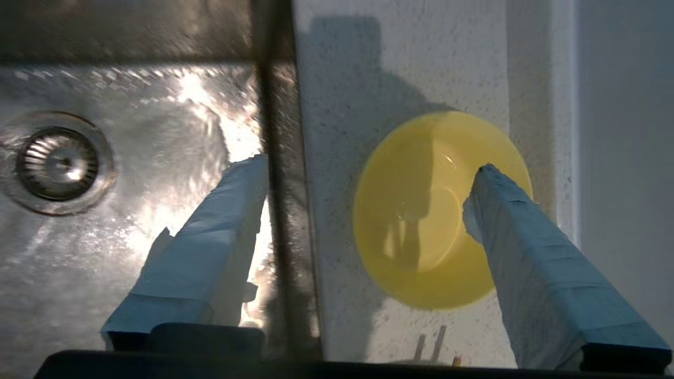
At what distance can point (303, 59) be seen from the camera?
0.730 ft

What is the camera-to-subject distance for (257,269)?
1.491 feet

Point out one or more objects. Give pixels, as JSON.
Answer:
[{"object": "pale-yellow bowl", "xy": [437, 210]}, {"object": "speckled counter", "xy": [358, 79]}]
